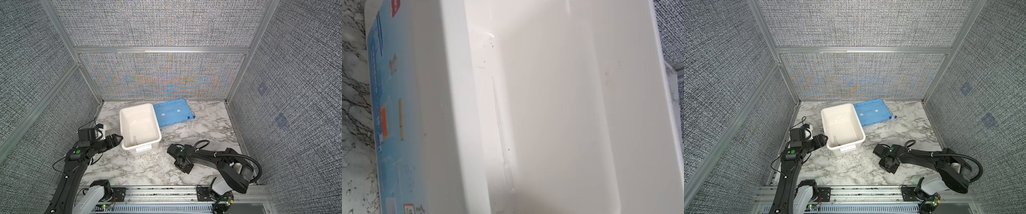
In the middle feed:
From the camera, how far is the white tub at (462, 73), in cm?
12.1cm

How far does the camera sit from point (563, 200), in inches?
13.0in

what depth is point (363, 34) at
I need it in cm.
26.8cm

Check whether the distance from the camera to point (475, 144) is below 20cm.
yes

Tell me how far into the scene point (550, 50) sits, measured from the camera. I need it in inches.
14.0in

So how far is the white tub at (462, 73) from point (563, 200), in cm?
25.1cm

